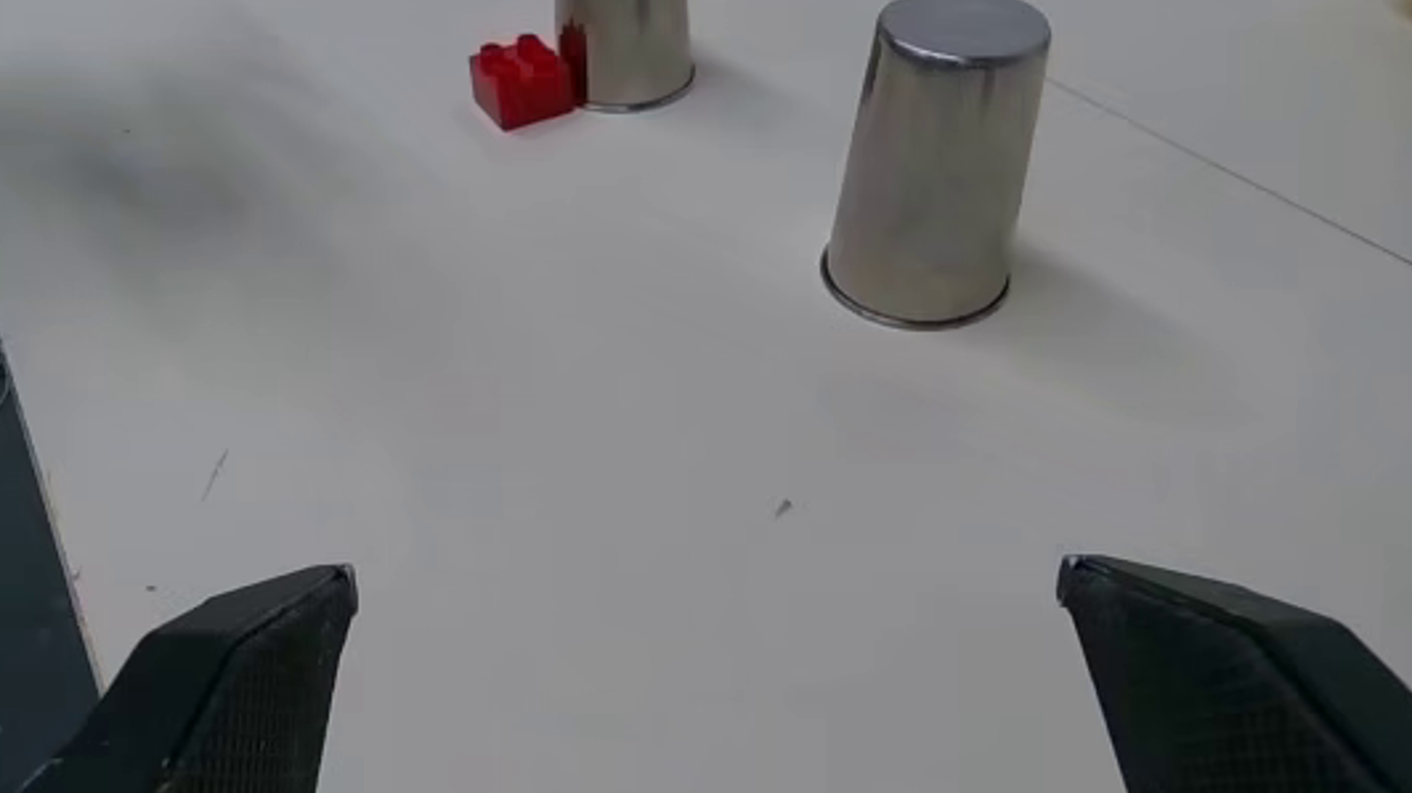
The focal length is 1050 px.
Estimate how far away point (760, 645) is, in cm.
22.8
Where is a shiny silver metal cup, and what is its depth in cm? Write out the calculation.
Position in the image: (946, 123)
Edges: (852, 142), (1025, 172)
Span in pixels = √((1025 - 852)² + (172 - 142)²) = 176 px
True span ≈ 4.5 cm
Depth = focal length × true span / span in pixels = 1050 × 4.5 / 176 = 26.8 cm
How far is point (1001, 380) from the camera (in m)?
0.287
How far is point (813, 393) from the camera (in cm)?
28.6
